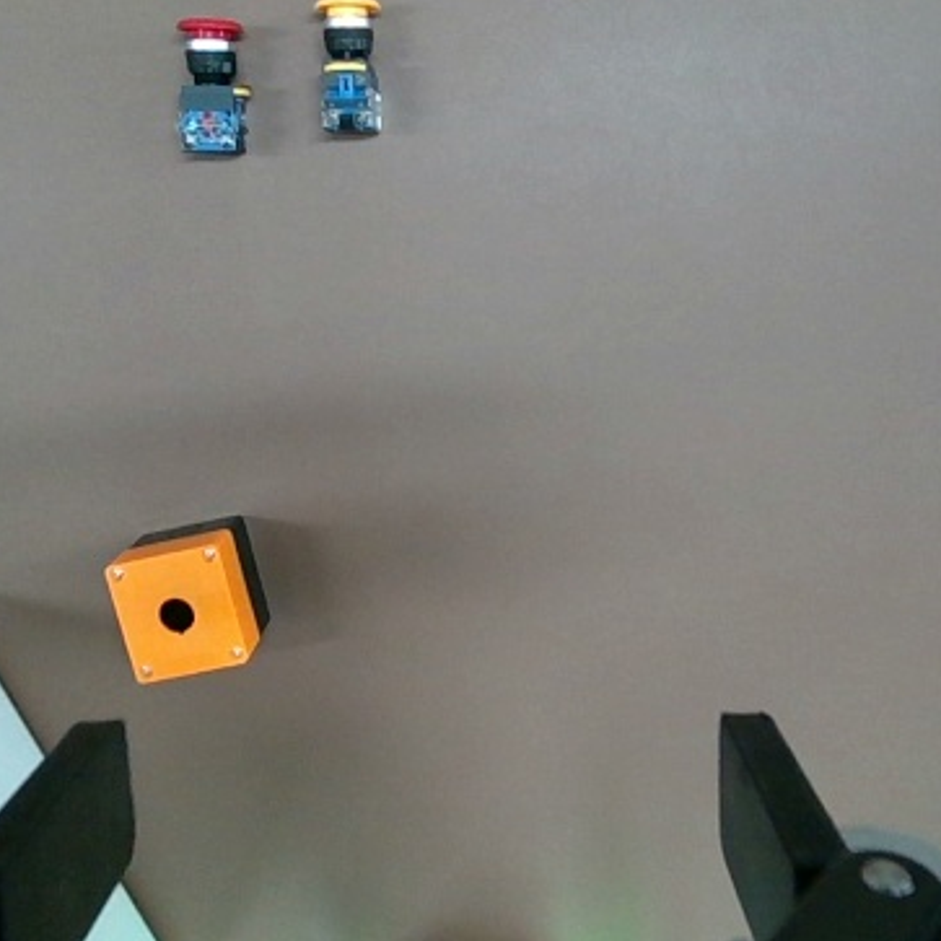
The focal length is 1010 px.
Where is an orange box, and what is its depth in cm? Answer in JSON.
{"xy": [187, 600], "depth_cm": 60.2}
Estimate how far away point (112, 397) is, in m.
0.650
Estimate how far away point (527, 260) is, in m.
0.632
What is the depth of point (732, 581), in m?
0.665
